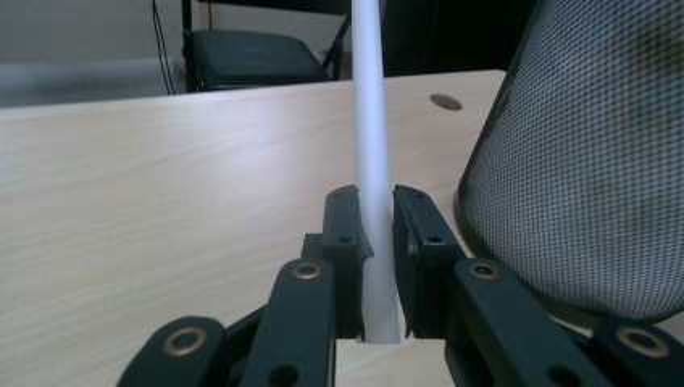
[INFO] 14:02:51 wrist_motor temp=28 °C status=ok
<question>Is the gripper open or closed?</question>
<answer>Closed around an object</answer>
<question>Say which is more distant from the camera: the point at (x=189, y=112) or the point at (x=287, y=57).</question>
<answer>the point at (x=287, y=57)</answer>
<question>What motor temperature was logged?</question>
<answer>28 °C</answer>
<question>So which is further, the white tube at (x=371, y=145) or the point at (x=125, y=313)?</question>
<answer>the point at (x=125, y=313)</answer>
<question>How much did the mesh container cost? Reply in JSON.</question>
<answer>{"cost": null, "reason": "can't tell from the photo"}</answer>
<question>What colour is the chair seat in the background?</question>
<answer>The chair seat looks dark green or black.</answer>
